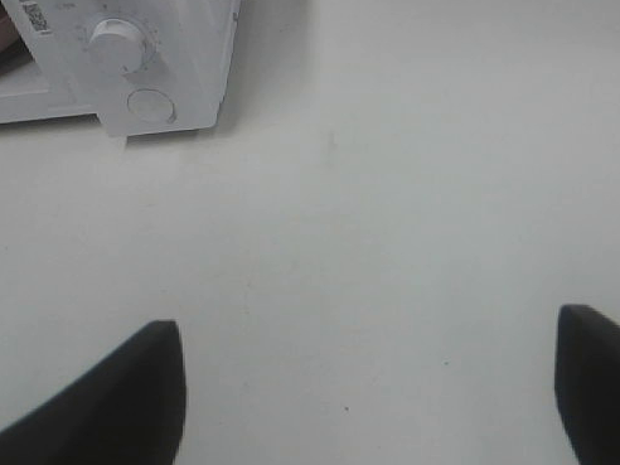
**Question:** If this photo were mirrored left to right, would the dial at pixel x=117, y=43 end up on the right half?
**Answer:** Yes

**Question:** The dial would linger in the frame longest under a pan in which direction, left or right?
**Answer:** Left

